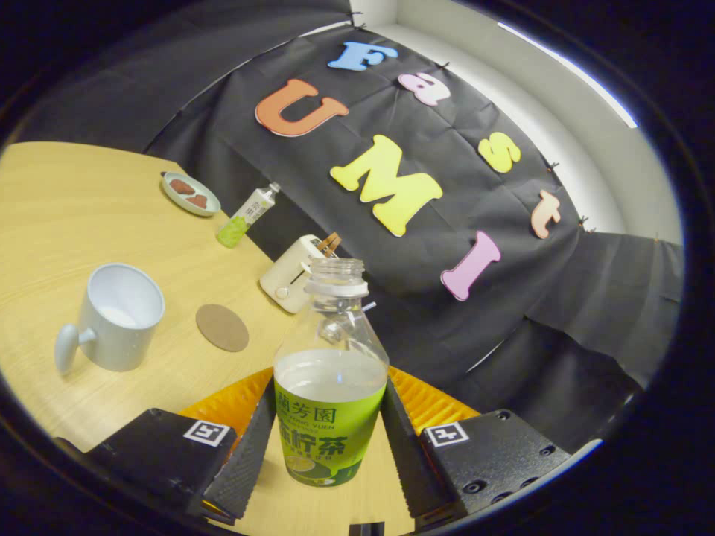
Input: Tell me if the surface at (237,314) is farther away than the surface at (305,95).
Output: No
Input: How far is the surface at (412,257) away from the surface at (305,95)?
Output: 82.8 centimetres
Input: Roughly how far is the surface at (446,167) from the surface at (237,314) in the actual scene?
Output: 88.4 centimetres
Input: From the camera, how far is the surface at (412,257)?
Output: 83.0 centimetres
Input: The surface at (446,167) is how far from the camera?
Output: 80.2 centimetres
